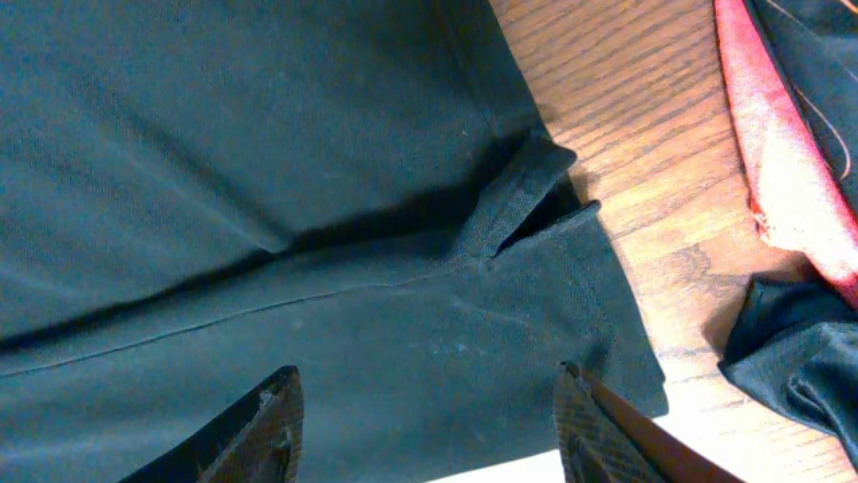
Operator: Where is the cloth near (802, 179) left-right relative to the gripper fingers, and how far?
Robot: right: 13.4 cm
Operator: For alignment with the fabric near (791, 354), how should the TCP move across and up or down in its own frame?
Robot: right: 14.2 cm, then down: 3.9 cm
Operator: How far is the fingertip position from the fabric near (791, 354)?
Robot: 15.9 cm
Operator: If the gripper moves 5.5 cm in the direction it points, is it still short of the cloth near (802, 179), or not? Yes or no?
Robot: yes
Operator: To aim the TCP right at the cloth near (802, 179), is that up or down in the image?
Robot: up
